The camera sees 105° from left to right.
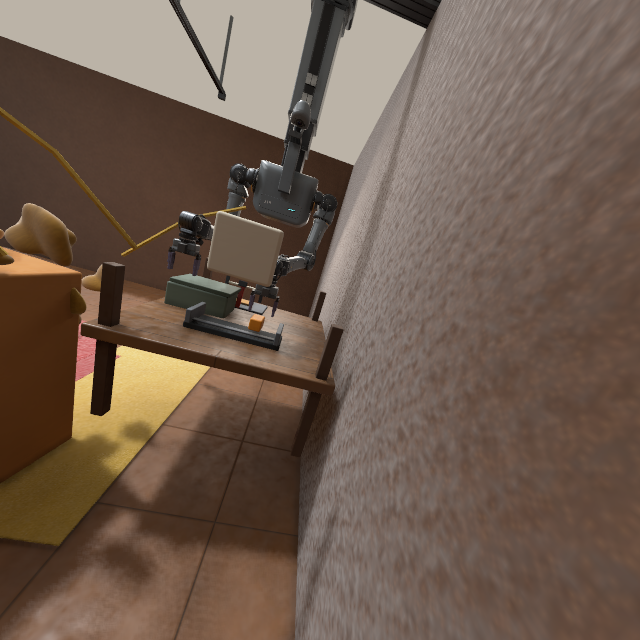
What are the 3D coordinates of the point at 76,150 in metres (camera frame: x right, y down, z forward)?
(-3.083, -2.146, 3.118)

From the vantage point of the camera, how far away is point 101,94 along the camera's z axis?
2982 millimetres

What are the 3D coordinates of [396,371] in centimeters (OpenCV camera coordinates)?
(18.6, 12.5, 59.9)

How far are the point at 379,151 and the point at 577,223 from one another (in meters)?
1.75

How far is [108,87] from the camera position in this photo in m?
2.97

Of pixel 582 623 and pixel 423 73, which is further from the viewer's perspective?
pixel 423 73

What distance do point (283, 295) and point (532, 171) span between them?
348.1 cm

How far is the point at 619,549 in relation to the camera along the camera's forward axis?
0.18 m

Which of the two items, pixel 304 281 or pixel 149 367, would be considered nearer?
pixel 149 367

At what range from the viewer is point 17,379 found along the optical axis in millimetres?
855

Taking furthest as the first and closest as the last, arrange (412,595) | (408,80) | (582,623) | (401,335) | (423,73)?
(408,80) > (423,73) > (401,335) > (412,595) > (582,623)

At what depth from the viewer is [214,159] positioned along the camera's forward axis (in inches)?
126.73

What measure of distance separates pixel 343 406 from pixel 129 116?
14.163 ft

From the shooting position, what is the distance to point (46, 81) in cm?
292.4

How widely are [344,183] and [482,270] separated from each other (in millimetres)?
3460

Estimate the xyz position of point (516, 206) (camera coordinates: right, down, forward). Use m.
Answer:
(0.298, -0.172, 0.373)

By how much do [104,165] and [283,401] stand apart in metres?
3.83

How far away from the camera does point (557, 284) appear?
0.928ft

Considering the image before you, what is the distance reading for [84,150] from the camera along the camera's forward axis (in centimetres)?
312.2

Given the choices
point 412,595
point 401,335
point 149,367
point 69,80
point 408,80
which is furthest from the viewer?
point 69,80

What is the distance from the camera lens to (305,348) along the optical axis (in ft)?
4.03

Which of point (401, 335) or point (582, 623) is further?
point (401, 335)

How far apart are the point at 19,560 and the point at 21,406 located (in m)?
0.47
